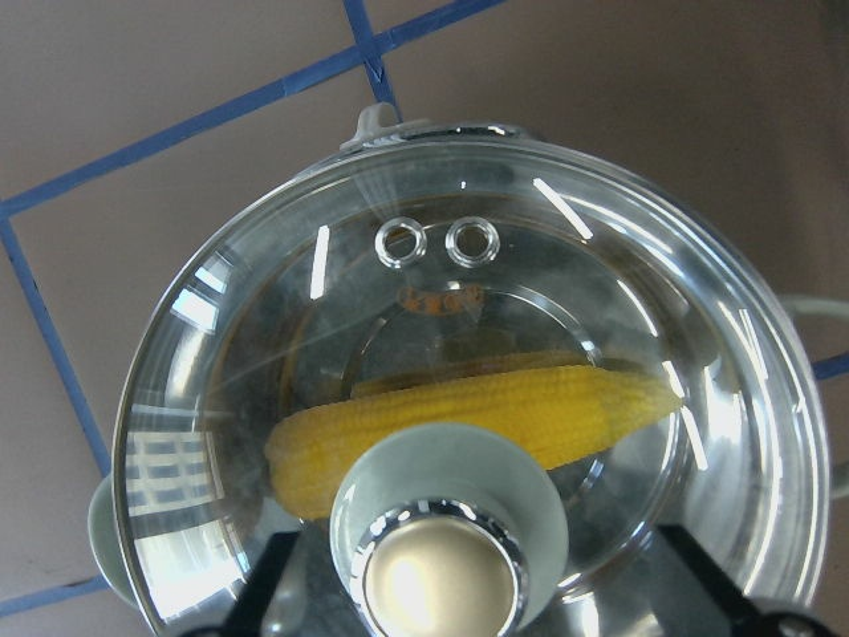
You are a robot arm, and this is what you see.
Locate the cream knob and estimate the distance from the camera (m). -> [431, 584], 0.148 m
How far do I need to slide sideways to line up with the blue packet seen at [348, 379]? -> I can't spot any blue packet.
